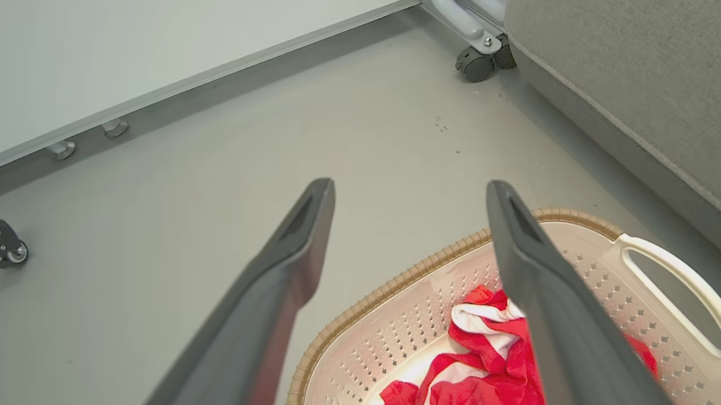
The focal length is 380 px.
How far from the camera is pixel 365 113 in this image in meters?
0.62

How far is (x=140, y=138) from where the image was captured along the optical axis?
664mm

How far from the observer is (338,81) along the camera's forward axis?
672 mm

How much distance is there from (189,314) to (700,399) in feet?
1.66

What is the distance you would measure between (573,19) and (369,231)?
0.35 m

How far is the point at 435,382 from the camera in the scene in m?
0.34

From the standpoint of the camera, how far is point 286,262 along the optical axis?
81mm

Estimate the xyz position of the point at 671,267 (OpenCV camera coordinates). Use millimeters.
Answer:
(224, 48, 254)

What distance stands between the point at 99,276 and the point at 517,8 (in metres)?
0.65

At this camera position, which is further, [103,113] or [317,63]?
[317,63]

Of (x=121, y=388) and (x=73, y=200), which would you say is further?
(x=73, y=200)

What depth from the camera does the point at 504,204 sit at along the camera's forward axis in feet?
0.30

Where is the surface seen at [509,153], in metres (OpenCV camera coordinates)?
(0.217, -0.072, 0.536)

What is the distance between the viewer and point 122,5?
1.637 ft

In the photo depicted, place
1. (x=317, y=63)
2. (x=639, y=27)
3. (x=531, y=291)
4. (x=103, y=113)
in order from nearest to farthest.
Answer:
(x=531, y=291) < (x=639, y=27) < (x=103, y=113) < (x=317, y=63)

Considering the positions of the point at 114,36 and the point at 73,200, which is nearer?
the point at 114,36

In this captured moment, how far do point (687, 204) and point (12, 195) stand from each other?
3.047ft

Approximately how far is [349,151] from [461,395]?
1.218 ft

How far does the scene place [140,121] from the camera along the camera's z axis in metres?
0.68

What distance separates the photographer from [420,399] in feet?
1.14

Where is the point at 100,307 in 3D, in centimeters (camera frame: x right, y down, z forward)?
(-31.9, 12.8, 50.4)

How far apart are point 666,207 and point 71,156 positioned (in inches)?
35.34

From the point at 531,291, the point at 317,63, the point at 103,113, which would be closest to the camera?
the point at 531,291
